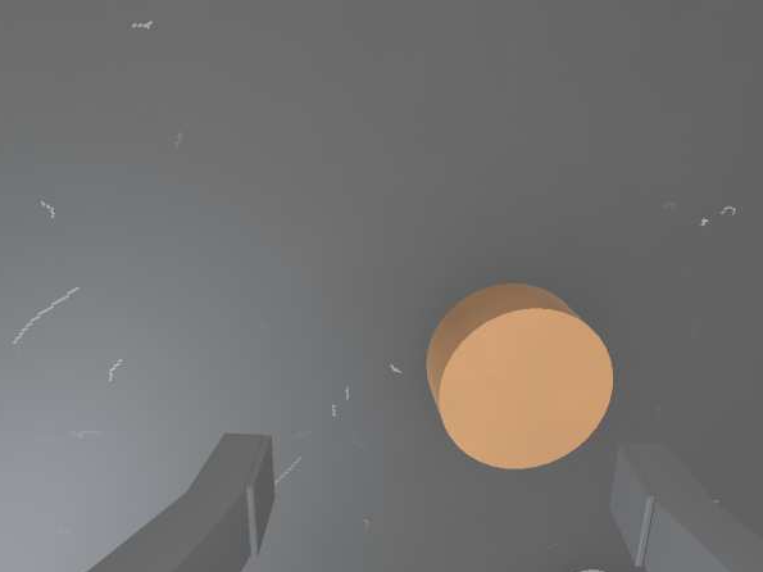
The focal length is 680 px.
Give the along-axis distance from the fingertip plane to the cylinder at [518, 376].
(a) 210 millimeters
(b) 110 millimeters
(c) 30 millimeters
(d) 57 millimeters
c

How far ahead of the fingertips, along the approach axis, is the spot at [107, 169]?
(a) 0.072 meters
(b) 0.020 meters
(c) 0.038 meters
c

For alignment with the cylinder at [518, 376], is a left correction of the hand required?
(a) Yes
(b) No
b

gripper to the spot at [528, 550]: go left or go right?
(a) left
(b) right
b

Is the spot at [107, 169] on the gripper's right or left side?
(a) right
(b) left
b

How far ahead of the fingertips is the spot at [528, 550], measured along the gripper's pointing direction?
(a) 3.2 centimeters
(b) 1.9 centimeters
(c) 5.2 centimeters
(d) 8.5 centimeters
c

